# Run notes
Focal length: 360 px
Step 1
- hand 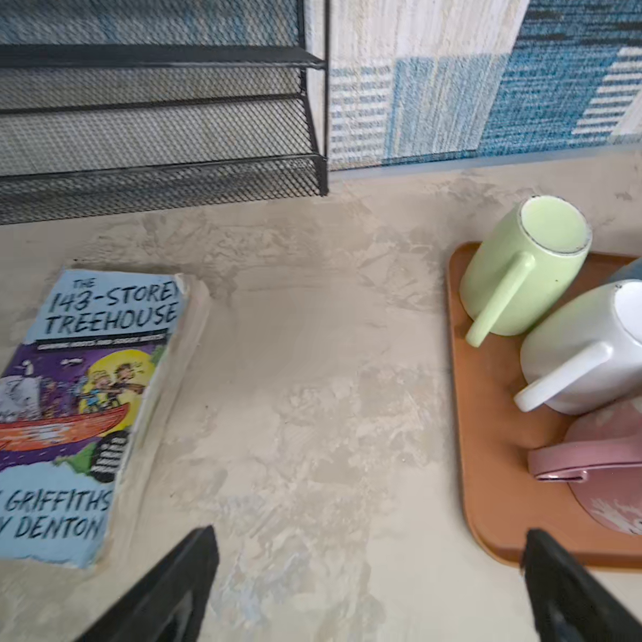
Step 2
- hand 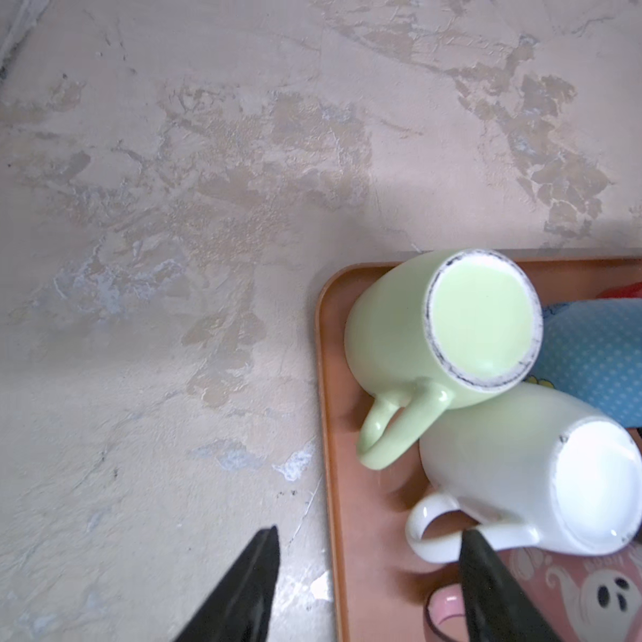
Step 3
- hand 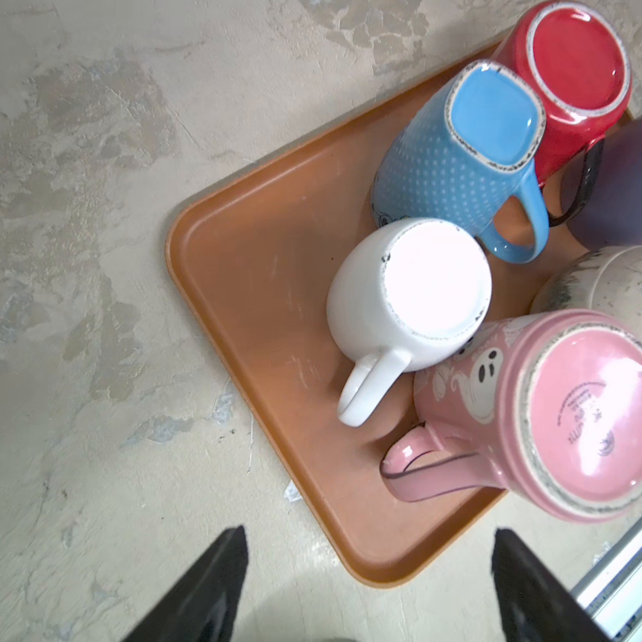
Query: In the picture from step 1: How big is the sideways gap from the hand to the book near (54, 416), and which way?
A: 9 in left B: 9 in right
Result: A: 9 in left
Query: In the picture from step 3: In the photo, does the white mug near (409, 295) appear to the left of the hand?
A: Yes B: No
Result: B: No
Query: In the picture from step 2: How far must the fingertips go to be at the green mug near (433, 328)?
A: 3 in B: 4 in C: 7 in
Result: A: 3 in
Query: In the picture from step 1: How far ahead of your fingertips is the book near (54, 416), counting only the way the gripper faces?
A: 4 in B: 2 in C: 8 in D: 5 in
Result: D: 5 in
